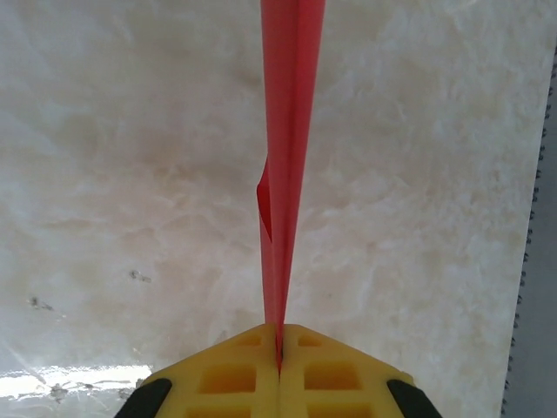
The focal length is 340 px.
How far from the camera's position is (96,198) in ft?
0.662

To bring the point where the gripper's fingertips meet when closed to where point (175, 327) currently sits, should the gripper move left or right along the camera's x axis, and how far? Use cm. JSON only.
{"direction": "left", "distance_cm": 6.9}

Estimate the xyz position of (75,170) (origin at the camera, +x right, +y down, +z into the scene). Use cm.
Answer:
(-11.7, -2.5, 19.6)

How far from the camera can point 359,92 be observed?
0.287m

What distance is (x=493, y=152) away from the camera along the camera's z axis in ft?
1.239

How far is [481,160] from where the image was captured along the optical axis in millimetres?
368

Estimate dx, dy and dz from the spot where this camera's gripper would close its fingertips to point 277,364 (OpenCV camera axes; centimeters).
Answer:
(-0.1, -0.5, -2.5)

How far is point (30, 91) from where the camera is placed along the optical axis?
0.184 metres

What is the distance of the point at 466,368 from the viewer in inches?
14.89

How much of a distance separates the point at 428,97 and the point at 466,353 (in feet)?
0.914

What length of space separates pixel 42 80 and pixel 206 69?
9.5 centimetres

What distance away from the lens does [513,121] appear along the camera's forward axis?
0.392m

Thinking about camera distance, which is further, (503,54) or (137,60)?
(503,54)

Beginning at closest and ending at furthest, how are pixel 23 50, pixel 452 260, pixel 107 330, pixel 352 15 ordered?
pixel 23 50
pixel 107 330
pixel 352 15
pixel 452 260

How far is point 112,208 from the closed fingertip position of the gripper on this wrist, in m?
0.156

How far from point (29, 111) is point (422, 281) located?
1.113 feet

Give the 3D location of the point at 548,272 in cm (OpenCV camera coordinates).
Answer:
(34.3, 7.5, 42.9)

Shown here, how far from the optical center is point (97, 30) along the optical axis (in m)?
0.197

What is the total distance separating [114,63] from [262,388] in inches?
8.21

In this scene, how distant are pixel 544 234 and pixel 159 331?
1.525 feet

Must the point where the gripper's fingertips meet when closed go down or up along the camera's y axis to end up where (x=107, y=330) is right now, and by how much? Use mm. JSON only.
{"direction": "down", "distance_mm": 37}

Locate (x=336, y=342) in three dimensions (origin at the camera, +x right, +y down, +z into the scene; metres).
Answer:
(0.013, 0.030, 0.079)

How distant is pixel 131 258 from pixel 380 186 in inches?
8.26

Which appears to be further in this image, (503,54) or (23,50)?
(503,54)

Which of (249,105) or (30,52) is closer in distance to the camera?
(30,52)

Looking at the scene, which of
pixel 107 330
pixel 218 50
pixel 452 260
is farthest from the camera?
pixel 452 260

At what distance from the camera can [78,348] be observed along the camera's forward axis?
0.202 meters
